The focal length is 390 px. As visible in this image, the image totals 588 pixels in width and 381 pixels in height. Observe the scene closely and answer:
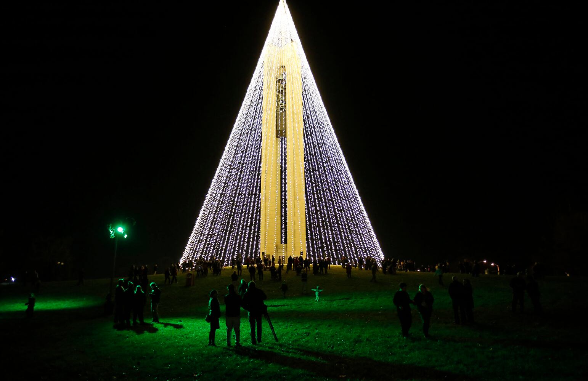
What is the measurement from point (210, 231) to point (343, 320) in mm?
18645

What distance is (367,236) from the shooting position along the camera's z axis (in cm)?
2850

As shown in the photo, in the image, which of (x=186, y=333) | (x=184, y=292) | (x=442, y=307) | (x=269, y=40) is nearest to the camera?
(x=186, y=333)

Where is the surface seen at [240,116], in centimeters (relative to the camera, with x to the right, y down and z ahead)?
(-384, -531, 2803)

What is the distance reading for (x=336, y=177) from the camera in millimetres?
27609

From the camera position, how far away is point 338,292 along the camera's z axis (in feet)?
53.6

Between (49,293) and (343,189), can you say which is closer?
(49,293)

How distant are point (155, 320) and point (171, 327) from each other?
1.12 m

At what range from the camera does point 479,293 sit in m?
13.5

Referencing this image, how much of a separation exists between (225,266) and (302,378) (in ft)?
90.7

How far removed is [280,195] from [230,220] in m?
9.25

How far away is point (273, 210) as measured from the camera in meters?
38.3

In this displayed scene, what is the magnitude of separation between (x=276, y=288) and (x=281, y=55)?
27.9 meters

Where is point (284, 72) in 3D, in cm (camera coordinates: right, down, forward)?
(-97, -1221, 4050)

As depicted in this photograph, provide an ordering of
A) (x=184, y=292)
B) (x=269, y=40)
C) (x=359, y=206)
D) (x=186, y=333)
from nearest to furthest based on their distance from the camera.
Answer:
1. (x=186, y=333)
2. (x=184, y=292)
3. (x=359, y=206)
4. (x=269, y=40)

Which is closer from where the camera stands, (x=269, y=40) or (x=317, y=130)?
(x=317, y=130)

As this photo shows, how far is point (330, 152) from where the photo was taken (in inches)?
1101

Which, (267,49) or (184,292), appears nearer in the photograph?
(184,292)

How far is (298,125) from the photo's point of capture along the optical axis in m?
37.2

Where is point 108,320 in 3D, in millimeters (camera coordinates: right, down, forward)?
(-5947, 4163, 12547)

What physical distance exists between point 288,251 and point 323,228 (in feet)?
19.1

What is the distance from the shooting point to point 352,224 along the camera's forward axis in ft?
94.6

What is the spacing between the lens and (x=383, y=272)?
73.5 ft
